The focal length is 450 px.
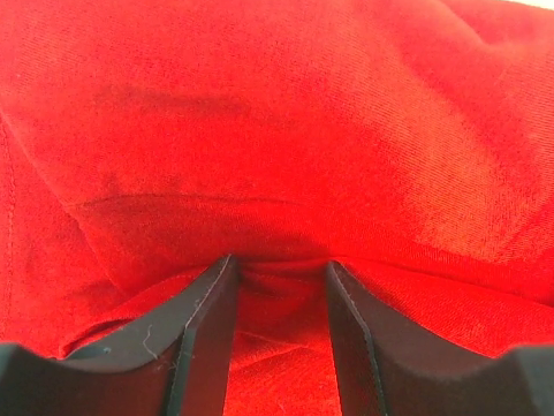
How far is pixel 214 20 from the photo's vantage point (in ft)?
0.359

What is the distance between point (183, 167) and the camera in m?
0.129

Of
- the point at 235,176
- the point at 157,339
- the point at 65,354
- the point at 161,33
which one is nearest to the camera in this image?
the point at 157,339

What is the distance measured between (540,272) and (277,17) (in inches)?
4.41

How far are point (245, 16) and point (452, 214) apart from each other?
79mm

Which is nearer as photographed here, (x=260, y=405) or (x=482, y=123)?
(x=482, y=123)

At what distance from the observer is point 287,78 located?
11.5 centimetres

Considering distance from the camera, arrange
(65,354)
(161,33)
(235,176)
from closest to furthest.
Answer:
(161,33) < (235,176) < (65,354)

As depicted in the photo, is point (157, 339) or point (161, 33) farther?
point (161, 33)

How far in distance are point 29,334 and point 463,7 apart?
174mm

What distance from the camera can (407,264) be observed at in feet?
0.471

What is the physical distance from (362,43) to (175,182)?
6.3 cm

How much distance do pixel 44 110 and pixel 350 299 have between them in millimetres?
92

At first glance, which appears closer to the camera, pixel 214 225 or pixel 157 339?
pixel 157 339

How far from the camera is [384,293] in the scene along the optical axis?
14.3cm

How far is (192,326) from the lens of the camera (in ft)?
0.289

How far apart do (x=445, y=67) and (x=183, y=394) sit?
100mm

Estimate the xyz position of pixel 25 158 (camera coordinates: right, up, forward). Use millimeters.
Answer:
(-78, 15, 140)

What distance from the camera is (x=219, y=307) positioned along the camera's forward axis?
112 millimetres

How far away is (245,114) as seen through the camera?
12.1 cm

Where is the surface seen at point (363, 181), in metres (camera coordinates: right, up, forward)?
(0.025, 0.008, 0.129)

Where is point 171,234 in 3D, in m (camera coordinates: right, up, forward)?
(-0.033, -0.008, 0.140)

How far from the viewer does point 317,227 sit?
0.455 ft
